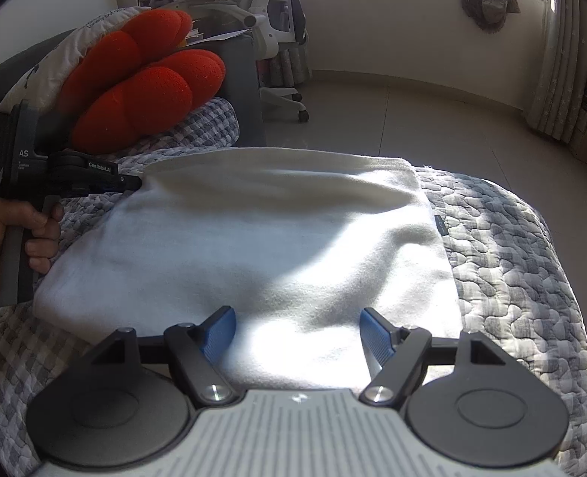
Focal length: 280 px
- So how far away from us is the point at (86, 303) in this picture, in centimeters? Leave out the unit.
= 15.3
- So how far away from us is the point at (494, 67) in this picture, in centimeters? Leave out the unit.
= 128.8
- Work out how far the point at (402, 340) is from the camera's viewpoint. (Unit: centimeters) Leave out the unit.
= 9.1
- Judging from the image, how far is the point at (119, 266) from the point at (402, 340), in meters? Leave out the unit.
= 0.196
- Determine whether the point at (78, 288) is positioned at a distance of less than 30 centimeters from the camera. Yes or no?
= yes
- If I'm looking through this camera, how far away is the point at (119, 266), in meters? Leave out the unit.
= 0.182
